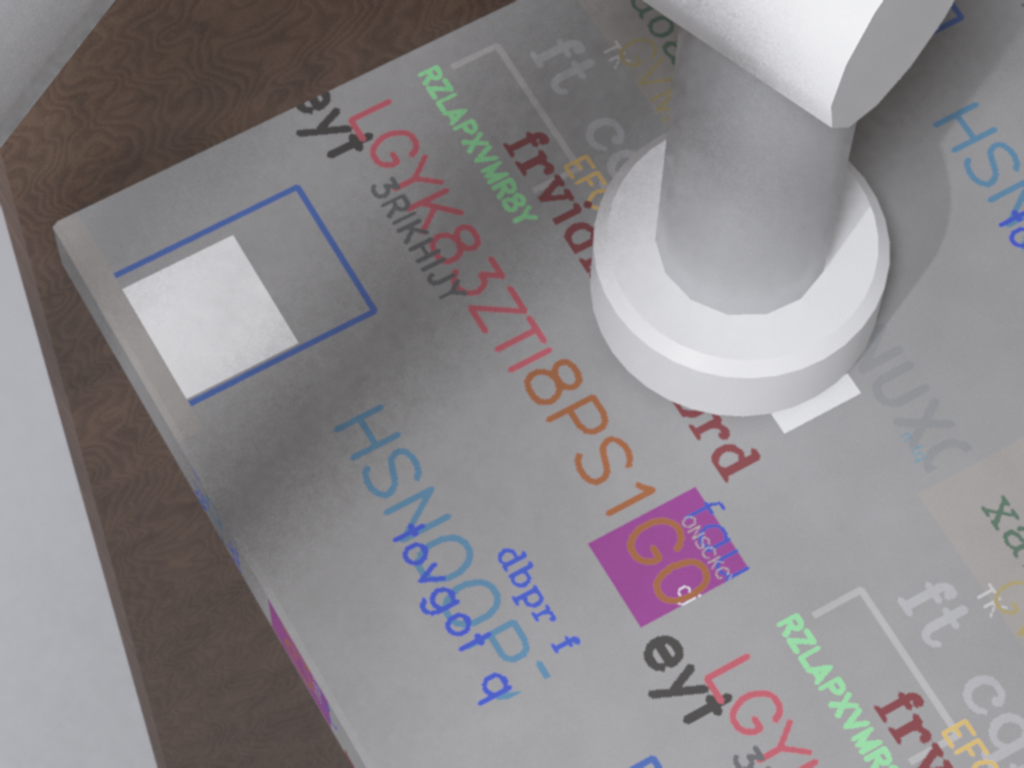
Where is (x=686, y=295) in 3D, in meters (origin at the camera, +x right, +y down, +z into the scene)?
(0.053, -0.027, 0.947)

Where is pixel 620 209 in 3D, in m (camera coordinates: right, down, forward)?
(0.033, -0.054, 0.959)

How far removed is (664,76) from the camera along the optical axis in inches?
40.20

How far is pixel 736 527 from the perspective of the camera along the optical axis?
0.95 meters

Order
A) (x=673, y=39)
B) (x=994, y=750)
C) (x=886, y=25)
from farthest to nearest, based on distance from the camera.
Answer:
(x=673, y=39) → (x=994, y=750) → (x=886, y=25)

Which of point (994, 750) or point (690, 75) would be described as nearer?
point (690, 75)

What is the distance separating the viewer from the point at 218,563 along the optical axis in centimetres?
129.3

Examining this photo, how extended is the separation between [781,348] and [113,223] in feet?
0.72

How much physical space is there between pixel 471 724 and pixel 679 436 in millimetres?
114

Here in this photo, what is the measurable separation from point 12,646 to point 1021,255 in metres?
0.90

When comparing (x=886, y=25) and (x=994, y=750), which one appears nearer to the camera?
(x=886, y=25)

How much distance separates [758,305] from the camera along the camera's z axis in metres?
0.94

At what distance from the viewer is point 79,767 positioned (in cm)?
172.2

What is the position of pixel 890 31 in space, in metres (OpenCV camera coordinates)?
(0.096, -0.090, 0.791)

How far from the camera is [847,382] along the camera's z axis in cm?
97.3

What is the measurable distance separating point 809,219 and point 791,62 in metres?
0.12

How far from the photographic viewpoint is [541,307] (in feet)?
3.23

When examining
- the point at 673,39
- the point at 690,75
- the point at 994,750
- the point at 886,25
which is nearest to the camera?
the point at 886,25

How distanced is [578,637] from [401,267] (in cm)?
13.7

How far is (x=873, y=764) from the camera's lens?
919mm

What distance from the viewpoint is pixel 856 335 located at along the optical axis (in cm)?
94.8

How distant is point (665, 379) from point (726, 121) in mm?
129

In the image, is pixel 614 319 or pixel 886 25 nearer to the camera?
pixel 886 25
